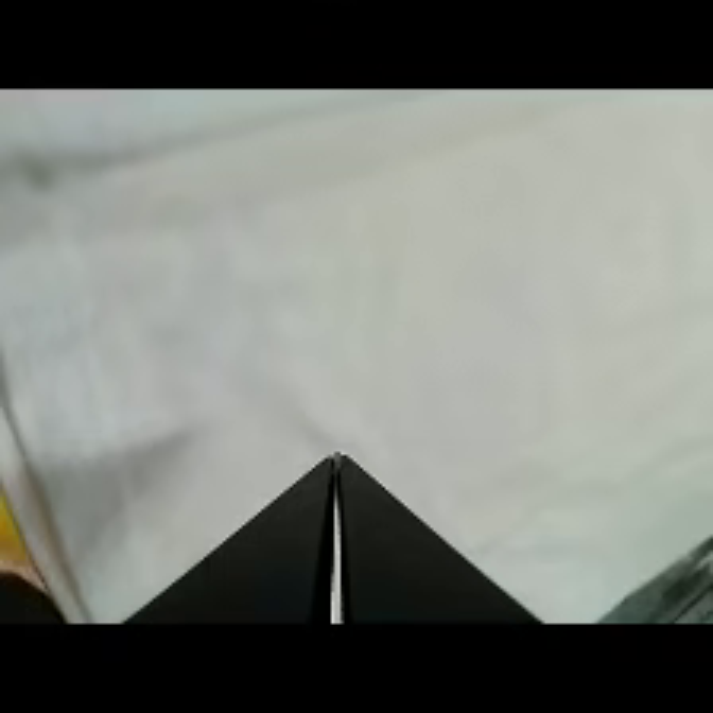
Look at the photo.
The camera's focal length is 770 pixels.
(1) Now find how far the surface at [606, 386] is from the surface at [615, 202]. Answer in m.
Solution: around 0.090 m
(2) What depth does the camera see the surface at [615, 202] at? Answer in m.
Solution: around 0.307 m
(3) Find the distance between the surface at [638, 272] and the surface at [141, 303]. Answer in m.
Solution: around 0.231 m
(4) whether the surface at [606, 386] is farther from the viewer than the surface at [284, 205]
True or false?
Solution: true
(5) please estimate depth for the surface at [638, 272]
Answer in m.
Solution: around 0.337 m
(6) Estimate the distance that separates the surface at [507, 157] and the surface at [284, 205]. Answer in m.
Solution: around 0.089 m
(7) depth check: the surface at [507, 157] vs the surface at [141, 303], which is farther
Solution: the surface at [507, 157]
